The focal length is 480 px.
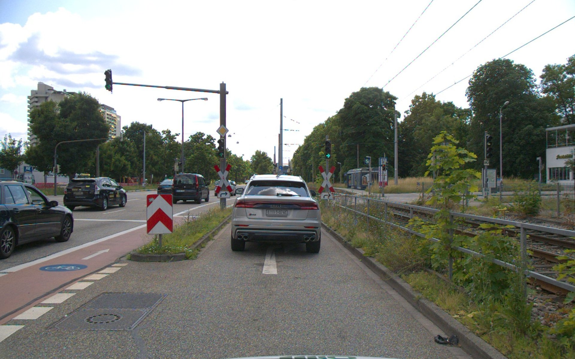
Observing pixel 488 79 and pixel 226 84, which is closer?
pixel 226 84

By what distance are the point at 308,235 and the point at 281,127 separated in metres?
48.0

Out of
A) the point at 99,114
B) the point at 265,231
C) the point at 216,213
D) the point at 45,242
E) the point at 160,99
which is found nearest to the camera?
the point at 265,231

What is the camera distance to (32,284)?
22.4 feet

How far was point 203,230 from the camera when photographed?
42.1 ft

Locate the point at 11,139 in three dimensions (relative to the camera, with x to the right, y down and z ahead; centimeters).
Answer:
(-3585, -450, 6167)

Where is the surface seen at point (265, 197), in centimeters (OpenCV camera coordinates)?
(-54, 40, 993)

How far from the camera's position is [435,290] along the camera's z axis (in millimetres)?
6101

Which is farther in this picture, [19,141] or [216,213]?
[19,141]

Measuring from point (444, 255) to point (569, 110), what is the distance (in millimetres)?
75589

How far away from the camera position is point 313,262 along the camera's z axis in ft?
30.7

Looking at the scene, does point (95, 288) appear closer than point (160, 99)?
Yes

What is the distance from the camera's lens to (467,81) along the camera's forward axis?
7327 centimetres

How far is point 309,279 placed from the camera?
763 cm

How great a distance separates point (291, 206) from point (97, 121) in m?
55.4

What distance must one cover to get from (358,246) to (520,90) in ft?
213

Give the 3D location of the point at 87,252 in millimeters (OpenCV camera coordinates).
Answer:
(-4200, 1493, 9913)

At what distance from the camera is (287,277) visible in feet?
25.7

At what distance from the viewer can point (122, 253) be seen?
32.7 ft

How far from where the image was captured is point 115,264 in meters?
8.66

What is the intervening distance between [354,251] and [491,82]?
219ft

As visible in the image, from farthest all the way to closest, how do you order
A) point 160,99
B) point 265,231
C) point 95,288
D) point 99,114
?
point 99,114
point 160,99
point 265,231
point 95,288

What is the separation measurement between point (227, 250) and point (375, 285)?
4.28 m
